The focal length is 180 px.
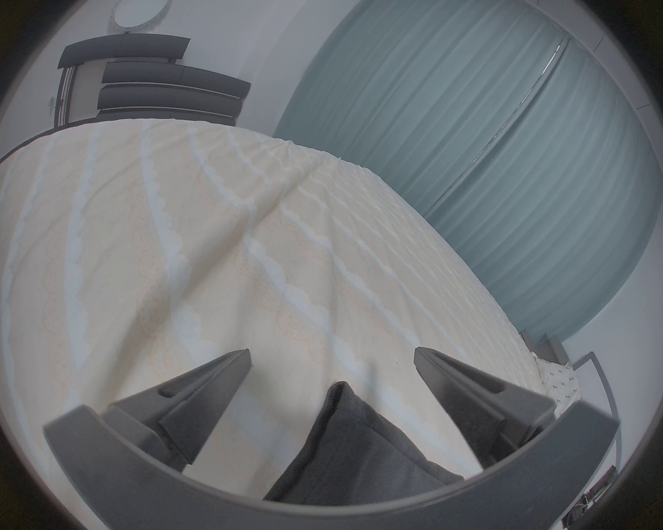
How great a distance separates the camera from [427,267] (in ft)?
1.18

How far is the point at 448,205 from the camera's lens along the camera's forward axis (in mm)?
1044

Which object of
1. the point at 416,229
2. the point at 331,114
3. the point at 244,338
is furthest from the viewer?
the point at 331,114

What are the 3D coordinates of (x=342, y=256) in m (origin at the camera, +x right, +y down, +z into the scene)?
(0.013, -0.009, 0.207)

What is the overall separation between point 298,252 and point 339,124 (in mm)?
1607

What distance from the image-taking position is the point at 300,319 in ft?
0.40

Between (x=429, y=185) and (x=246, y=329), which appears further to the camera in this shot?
(x=429, y=185)

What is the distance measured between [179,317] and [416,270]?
340mm

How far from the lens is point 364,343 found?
140mm

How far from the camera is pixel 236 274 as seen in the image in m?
0.12

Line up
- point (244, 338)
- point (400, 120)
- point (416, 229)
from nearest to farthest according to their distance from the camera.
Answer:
point (244, 338), point (416, 229), point (400, 120)

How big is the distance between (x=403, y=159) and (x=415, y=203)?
0.33m

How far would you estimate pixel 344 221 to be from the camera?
0.28 meters

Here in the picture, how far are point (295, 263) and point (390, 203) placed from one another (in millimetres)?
558

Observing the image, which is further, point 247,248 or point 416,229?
point 416,229

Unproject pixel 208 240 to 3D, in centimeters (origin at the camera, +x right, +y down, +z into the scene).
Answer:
(-9.1, -1.8, 11.6)

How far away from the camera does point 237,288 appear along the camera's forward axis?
0.11 meters

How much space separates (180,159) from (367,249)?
0.906 feet

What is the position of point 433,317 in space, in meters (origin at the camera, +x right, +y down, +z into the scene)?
(0.150, 0.077, 0.234)

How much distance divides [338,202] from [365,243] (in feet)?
0.35

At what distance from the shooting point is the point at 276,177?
0.25 m

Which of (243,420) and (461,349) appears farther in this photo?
(461,349)

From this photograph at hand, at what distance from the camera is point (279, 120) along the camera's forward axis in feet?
4.97
